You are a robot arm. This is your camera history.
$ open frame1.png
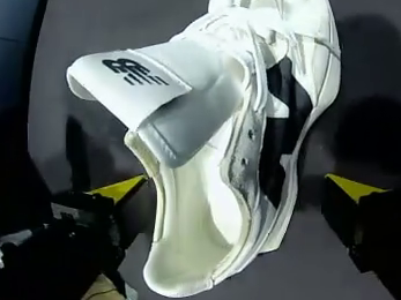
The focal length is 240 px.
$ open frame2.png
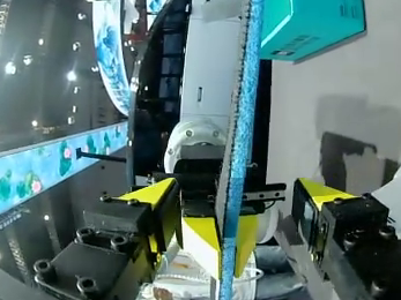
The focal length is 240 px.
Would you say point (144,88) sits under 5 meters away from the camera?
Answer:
yes
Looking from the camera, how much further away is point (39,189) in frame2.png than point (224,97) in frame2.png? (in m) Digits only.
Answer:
2.412
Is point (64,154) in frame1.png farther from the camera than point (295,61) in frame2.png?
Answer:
no
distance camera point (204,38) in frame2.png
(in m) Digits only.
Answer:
2.447
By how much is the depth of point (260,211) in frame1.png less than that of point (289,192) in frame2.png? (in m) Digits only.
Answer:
0.573
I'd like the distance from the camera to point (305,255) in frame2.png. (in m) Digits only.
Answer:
0.561
